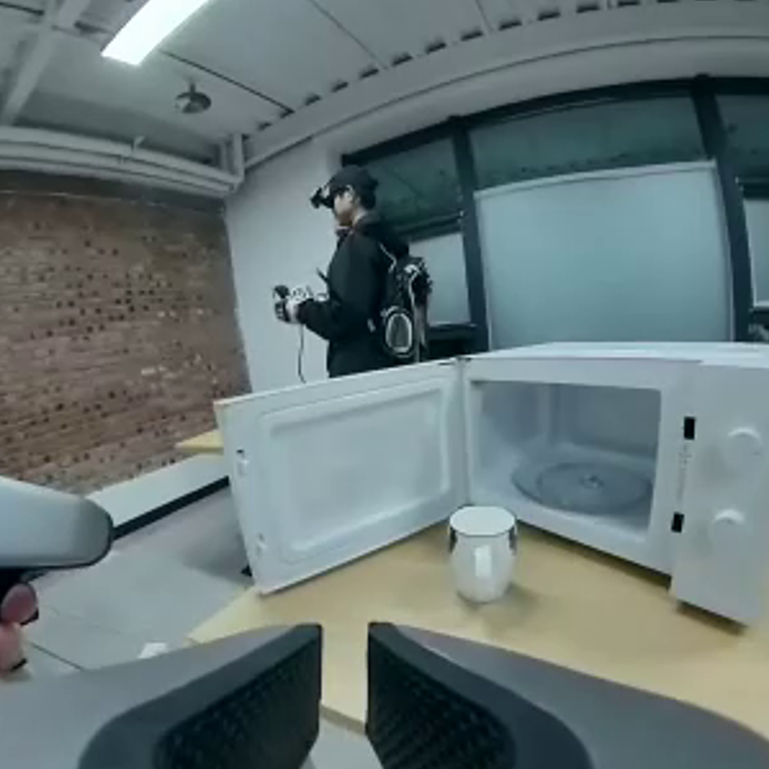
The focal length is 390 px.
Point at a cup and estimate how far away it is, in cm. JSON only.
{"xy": [482, 551], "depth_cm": 38.2}
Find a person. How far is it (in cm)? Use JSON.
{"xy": [363, 271], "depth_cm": 136.1}
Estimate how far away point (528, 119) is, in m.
2.09
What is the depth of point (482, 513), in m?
0.43
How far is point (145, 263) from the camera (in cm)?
257.0
